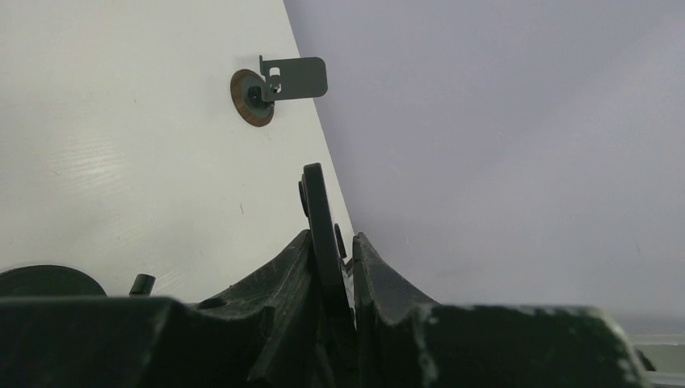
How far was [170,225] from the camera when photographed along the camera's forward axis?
0.411 m

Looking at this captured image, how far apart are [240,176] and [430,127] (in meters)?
0.398

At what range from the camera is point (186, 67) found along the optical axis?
470mm

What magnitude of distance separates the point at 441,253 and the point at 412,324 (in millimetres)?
811

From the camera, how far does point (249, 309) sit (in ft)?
0.221

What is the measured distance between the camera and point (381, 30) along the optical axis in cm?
68.8

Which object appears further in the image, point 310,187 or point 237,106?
point 237,106

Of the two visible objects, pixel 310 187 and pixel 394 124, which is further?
pixel 394 124

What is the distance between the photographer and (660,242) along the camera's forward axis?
2.167 ft

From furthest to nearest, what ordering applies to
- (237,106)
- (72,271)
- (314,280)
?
1. (237,106)
2. (72,271)
3. (314,280)

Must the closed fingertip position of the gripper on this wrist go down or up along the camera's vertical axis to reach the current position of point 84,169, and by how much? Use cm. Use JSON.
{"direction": "up", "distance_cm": 4.5}

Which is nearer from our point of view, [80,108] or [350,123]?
[80,108]

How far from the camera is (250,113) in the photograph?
0.554m

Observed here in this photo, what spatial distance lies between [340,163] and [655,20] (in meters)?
0.600

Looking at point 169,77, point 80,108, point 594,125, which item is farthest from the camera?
point 594,125

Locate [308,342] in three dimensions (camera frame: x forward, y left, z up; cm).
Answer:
(10.0, 1.1, -4.1)

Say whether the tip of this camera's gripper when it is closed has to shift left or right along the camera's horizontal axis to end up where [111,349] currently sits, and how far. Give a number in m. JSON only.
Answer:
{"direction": "left", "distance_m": 0.016}

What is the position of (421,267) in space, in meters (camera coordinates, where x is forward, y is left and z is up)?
(0.838, -0.177, -0.167)

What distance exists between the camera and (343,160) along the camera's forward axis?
81.2 centimetres

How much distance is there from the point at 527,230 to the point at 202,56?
2.242ft

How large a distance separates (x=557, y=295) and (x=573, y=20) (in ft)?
1.802

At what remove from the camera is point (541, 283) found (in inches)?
30.06

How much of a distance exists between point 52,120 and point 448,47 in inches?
23.98

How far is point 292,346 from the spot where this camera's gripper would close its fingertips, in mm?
77

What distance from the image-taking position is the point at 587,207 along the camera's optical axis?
26.69 inches

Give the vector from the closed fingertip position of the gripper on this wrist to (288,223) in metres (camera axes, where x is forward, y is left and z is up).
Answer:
(0.461, 0.097, -0.027)

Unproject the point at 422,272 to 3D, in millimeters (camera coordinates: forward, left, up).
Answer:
(841, -181, -179)
